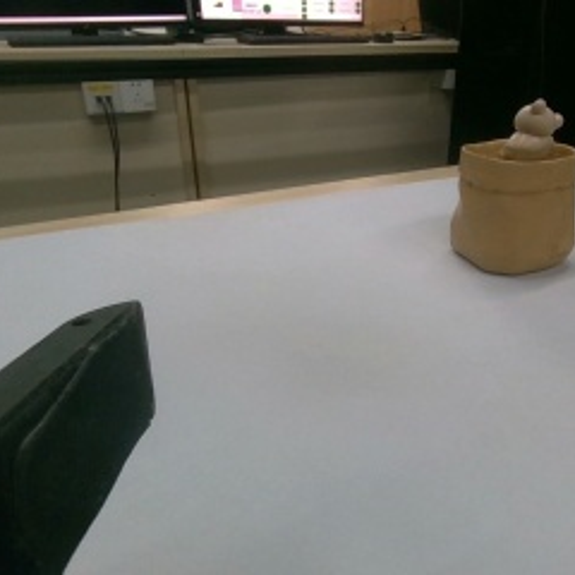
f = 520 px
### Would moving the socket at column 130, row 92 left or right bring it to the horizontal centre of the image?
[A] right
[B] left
[A] right

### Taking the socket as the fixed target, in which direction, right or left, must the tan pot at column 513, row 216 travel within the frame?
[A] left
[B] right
[A] left

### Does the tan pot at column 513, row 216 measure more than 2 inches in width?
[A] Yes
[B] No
[A] Yes

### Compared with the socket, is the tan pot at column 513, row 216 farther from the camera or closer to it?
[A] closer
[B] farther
[A] closer

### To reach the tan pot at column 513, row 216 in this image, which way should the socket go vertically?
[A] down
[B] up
[A] down

